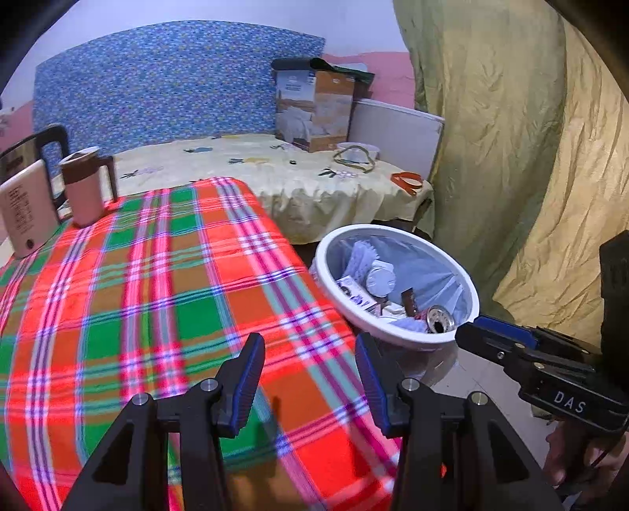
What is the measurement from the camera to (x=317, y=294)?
9.94 inches

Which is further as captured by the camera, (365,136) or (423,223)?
(365,136)

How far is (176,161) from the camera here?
2.822 ft

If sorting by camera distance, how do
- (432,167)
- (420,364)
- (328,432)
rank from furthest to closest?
(432,167)
(420,364)
(328,432)

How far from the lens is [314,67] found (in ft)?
2.873

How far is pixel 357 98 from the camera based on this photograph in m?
1.190

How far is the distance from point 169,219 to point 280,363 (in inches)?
11.57

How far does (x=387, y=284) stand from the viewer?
1.211 ft

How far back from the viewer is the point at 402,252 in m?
0.404

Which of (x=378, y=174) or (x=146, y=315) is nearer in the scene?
(x=146, y=315)

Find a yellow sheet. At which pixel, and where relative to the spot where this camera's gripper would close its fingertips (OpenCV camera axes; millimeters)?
(274, 165), offset (-145, -467, 744)

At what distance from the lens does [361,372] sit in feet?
0.335

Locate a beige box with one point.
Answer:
(26, 208)

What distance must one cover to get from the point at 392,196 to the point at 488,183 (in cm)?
42.5

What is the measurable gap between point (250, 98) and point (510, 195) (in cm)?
149.7

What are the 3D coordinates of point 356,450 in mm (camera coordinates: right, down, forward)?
(32, 123, 136)

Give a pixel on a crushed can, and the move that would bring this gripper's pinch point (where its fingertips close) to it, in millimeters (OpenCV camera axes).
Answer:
(440,319), offset (159, 20, 136)

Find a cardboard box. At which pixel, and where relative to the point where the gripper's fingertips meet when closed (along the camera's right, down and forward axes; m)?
(314, 110), offset (0.015, -0.909, 0.933)

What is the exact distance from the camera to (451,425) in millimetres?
62

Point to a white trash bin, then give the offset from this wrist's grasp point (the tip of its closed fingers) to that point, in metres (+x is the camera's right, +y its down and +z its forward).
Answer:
(409, 341), offset (0.096, 0.030, 0.088)

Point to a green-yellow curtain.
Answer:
(511, 157)

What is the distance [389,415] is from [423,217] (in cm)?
118.0

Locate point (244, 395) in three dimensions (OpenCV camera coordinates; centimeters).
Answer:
(-2.5, 4.4, 7.9)
